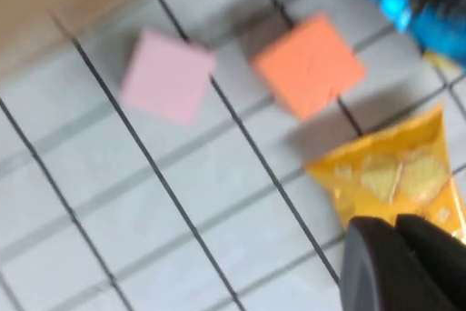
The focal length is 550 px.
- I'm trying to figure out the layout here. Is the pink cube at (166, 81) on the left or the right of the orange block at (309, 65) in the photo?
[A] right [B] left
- [B] left
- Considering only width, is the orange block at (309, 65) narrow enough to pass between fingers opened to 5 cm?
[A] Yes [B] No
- [A] Yes
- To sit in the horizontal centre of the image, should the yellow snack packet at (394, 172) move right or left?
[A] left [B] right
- [A] left
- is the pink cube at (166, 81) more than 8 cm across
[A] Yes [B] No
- [B] No
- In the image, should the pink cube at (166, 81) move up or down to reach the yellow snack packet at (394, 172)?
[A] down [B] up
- [A] down
